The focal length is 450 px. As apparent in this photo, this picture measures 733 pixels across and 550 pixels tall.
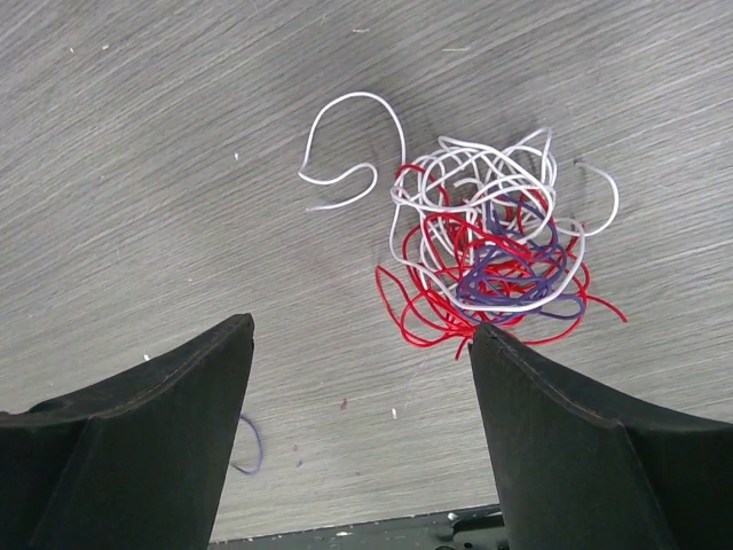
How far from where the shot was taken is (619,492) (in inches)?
2.47

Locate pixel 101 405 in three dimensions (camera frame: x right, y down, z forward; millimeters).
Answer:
(-45, 22, 74)

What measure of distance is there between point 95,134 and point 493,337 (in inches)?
10.40

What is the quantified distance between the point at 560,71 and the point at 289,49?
134mm

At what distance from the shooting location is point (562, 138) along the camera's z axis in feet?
0.73

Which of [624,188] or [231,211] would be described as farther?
[231,211]

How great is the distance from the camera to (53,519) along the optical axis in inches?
2.38

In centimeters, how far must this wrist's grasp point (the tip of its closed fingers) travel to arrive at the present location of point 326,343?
15.0

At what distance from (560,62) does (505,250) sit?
0.09m

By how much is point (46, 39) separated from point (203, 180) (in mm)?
114

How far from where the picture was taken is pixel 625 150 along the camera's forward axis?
0.22m

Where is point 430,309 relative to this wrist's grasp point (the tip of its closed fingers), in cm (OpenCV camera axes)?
(4.0, 0.3, 12.2)

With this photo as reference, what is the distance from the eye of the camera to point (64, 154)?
27.6cm

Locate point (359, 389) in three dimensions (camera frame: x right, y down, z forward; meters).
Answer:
(-0.006, 0.078, 0.305)

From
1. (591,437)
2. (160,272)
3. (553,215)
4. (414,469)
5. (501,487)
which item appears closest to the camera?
(591,437)

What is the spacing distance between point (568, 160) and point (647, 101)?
42mm

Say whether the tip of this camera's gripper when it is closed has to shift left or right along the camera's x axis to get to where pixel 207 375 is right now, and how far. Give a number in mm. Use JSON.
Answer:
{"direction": "left", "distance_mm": 36}

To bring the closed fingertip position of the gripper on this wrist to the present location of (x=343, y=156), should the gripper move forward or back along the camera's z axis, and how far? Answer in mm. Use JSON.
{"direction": "forward", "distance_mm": 96}

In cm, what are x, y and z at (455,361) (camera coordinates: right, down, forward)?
(5.5, 5.5, 28.3)

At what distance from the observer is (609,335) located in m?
0.26

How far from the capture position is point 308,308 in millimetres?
287

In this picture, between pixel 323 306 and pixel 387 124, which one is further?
pixel 323 306

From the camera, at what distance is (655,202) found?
0.23m

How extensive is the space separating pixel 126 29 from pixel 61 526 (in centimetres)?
25.9

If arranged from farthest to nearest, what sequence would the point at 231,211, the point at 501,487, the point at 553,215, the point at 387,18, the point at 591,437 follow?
the point at 231,211
the point at 553,215
the point at 387,18
the point at 501,487
the point at 591,437

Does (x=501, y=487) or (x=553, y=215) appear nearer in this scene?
(x=501, y=487)

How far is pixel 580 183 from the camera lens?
0.23 m
